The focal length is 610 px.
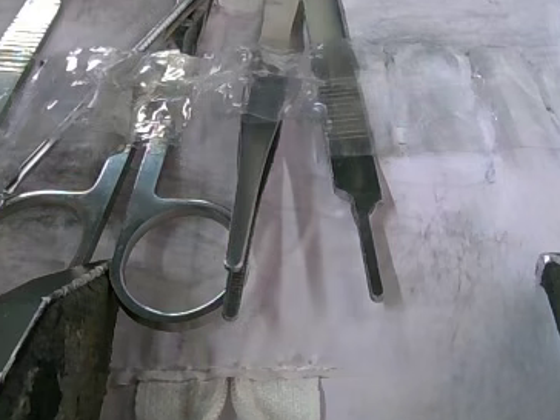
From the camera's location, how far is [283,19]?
14.4 cm

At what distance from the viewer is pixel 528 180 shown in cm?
10.9

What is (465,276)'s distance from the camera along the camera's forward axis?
0.097m

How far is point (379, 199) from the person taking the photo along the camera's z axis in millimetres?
106

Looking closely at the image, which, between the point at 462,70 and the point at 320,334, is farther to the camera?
the point at 462,70

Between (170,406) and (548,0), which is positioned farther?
(548,0)

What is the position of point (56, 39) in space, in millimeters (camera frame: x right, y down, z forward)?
(-51, -39, 138)

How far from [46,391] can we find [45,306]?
10 mm

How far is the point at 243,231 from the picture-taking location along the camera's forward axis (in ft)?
0.331

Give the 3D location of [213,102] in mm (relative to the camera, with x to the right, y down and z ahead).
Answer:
(-14, -22, 122)

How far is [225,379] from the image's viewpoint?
0.086 metres

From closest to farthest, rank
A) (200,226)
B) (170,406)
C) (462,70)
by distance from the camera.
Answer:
(170,406), (200,226), (462,70)

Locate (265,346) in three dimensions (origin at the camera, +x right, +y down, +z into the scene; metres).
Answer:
(-0.002, 0.020, 0.089)

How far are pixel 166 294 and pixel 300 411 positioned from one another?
2.8 cm

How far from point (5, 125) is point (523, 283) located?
3.90 inches

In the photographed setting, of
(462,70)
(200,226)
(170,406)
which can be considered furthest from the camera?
(462,70)

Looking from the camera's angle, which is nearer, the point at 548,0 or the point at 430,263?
the point at 430,263

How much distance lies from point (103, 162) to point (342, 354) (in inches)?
2.22

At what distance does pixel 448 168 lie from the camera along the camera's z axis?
0.362ft

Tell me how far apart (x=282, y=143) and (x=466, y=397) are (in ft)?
0.182

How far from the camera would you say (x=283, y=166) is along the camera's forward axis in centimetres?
11.1

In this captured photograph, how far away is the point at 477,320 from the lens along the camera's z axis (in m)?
0.092

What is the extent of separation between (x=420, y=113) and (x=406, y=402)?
0.059 metres
